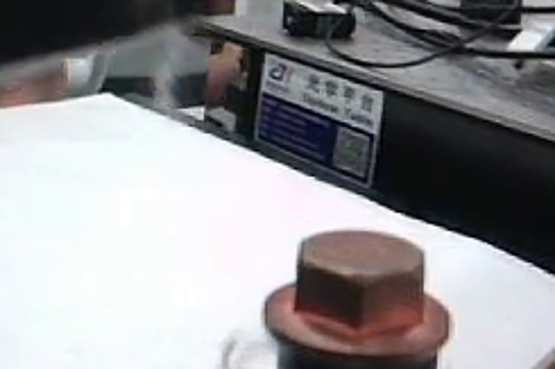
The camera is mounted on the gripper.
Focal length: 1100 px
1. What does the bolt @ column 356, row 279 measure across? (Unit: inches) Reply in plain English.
Around 0.5 in across.
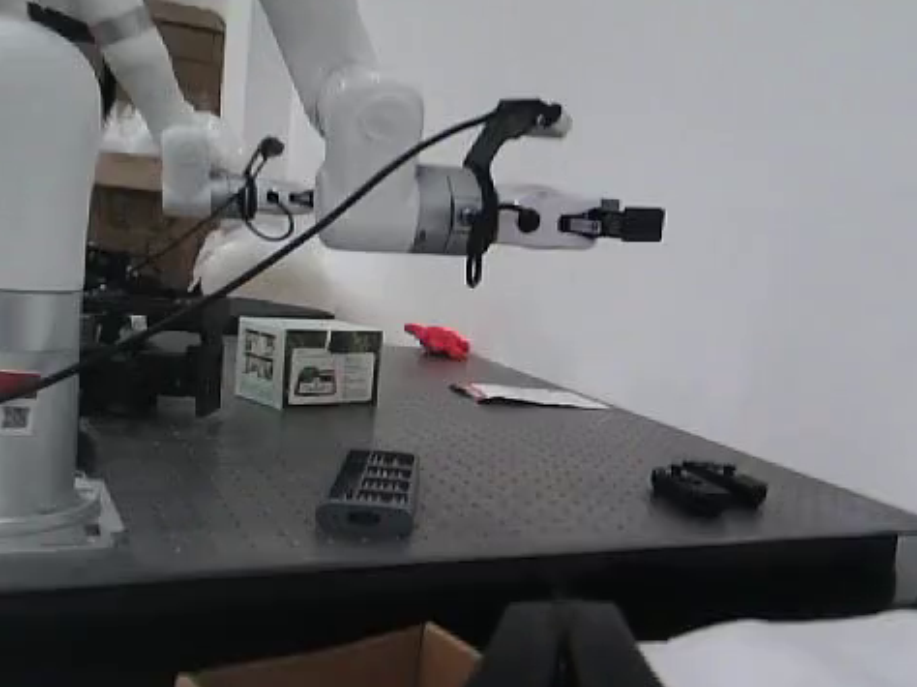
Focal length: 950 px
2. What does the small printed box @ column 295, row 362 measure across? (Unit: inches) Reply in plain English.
Around 3.7 in across.
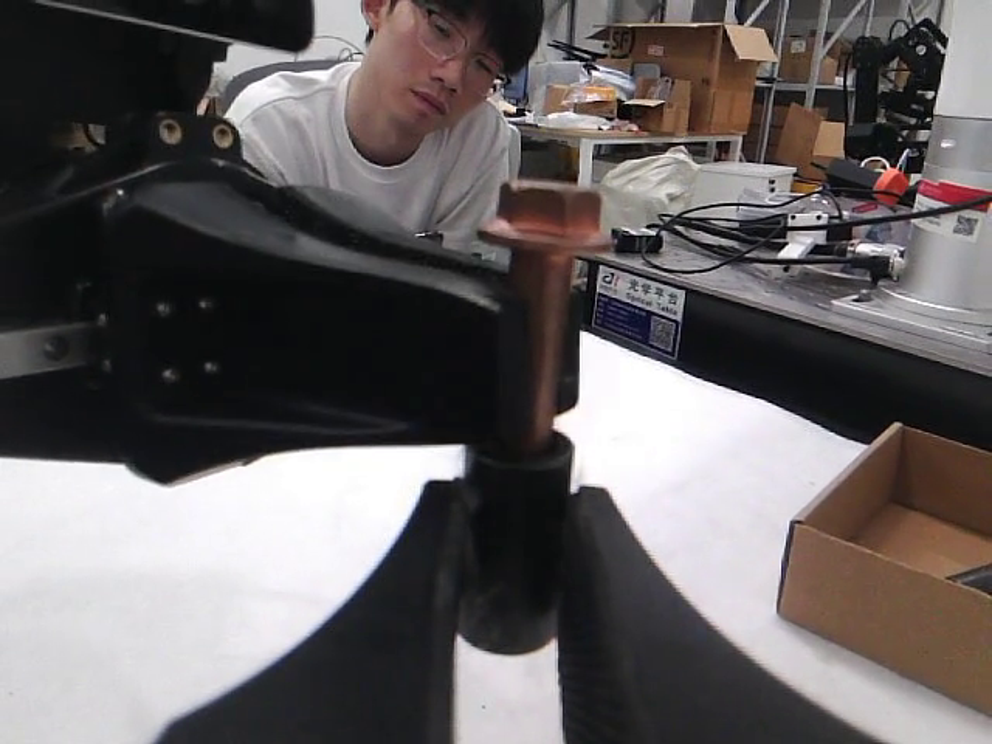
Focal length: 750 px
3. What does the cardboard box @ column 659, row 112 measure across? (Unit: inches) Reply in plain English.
Around 9.4 in across.
